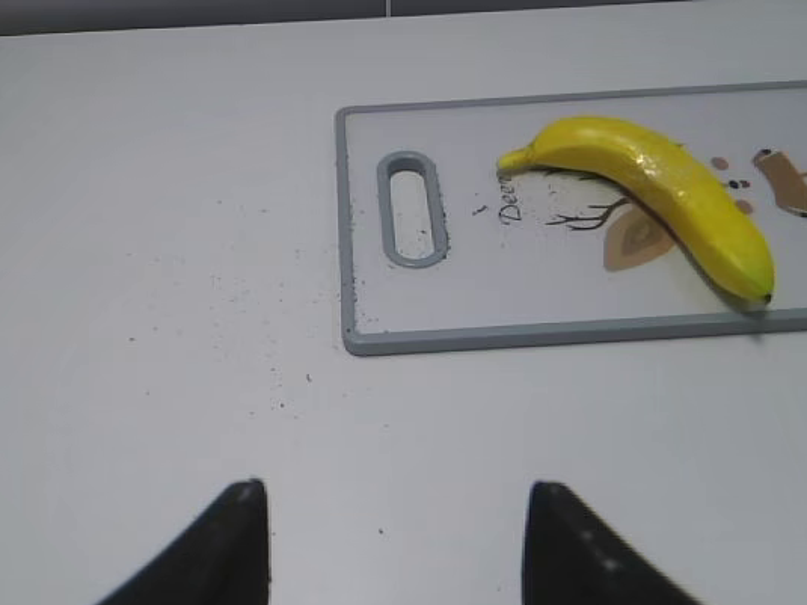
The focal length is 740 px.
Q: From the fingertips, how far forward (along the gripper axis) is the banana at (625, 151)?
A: Something like 38.0 centimetres.
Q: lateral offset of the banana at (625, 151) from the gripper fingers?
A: Just about 14.8 centimetres right.
